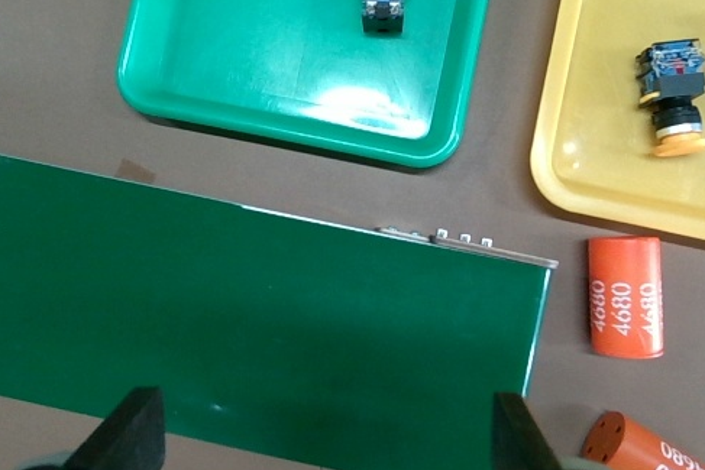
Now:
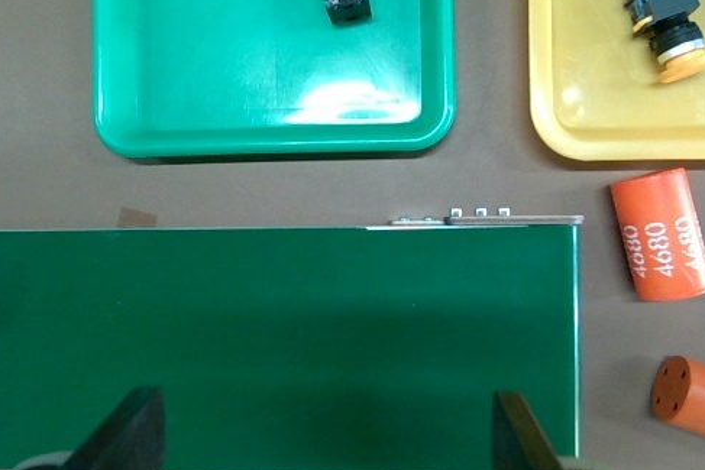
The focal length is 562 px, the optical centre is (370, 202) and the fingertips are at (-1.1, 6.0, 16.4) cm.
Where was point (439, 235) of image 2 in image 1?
[422, 250]
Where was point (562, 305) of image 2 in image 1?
[521, 341]
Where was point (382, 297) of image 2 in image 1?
[357, 297]
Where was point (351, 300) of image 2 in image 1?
[326, 294]
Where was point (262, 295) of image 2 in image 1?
[243, 272]
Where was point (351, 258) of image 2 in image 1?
[334, 255]
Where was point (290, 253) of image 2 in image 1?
[278, 238]
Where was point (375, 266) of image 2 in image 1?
[356, 267]
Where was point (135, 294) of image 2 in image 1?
[121, 244]
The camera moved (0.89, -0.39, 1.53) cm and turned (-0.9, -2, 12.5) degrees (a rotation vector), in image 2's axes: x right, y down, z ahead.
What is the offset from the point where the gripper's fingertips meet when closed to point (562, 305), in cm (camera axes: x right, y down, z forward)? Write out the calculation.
In image 1: (521, 341)
Lens distortion: small, but the point shifts too little to triangulate reliably
Depth ≈ 32.9 cm
Right of the camera = (x - centre x) * depth / focal length = (562 - 370) * 32.9 / 562 = 11.2 cm
Down from the camera = (y - centre y) * depth / focal length = (305 - 202) * 32.9 / 562 = 6.0 cm
From the fingertips = (right, down, depth) - fingertips = (11.2, 6.0, 32.9) - (-1.1, 6.0, 16.4) = (12.3, 0.0, 16.5) cm
Would the fingertips close on that exact spot? no
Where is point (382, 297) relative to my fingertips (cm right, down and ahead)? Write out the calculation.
In image 1: (357, 297)
Lens distortion: small
Without the rotation = (357, 297) rotated by (0.9, 2, -12.5) degrees = (396, 286)
Parallax in x = 396 - 382 = 14 px
Pixels from centre = 396 - 370 = 26 px
Depth = (focal length * move right - pixels from centre * move ahead) / parallax = (562 * 0.89 - 26 * 1.53) / 14 = (500.18 - 39.78) / 14 = 460.4 / 14 = 32.9 cm
Right of the camera = (x - centre x) * depth / focal length = (382 - 370) * 32.9 / 562 = 0.7 cm
Down from the camera = (y - centre y) * depth / focal length = (297 - 202) * 32.9 / 562 = 5.6 cm
From the fingertips = (right, down, depth) - fingertips = (0.7, 5.6, 32.9) - (-1.1, 6.0, 16.4) = (1.8, -0.4, 16.5) cm
Would the fingertips close on that exact spot? no
